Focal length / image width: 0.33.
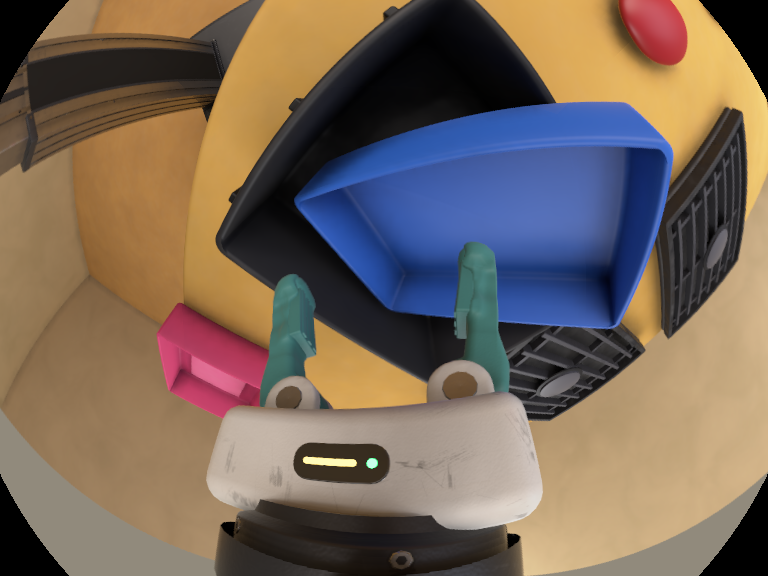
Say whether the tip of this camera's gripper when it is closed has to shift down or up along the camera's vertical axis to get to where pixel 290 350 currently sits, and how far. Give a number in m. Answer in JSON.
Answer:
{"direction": "down", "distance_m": 0.029}

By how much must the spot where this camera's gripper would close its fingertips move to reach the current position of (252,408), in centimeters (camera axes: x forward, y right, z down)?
(-7.0, -3.1, 3.6)

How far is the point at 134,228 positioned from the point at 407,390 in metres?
1.898

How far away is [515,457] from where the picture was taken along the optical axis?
0.108 feet

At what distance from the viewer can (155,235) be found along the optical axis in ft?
3.756

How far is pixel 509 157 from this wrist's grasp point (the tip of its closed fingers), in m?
0.127

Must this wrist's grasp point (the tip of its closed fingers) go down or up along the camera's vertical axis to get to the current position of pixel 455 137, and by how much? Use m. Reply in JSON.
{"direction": "up", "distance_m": 0.078}

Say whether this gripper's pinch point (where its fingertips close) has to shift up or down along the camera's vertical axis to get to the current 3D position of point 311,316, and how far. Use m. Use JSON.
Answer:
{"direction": "down", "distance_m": 0.019}

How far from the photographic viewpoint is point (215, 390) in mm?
616

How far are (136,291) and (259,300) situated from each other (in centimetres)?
216.1

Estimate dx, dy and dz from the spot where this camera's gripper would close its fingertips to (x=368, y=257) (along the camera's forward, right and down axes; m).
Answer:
(0.154, -0.015, -0.027)

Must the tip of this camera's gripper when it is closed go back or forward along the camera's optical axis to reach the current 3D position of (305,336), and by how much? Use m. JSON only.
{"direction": "back", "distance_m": 0.027}

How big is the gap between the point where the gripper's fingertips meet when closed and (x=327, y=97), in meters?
0.121

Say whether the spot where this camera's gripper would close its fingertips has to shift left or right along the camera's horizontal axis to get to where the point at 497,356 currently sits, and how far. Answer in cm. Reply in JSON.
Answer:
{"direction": "right", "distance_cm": 3.4}

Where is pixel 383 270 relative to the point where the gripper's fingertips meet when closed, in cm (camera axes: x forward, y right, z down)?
(17.6, 0.1, -1.4)

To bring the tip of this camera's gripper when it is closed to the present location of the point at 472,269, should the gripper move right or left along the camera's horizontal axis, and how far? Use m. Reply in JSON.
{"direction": "right", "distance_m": 0.036}

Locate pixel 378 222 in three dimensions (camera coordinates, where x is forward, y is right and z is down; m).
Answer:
(0.267, -0.006, -0.070)

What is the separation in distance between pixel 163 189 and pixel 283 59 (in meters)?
1.388

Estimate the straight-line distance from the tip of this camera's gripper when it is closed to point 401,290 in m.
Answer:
0.199

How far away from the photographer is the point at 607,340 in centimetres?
39.4
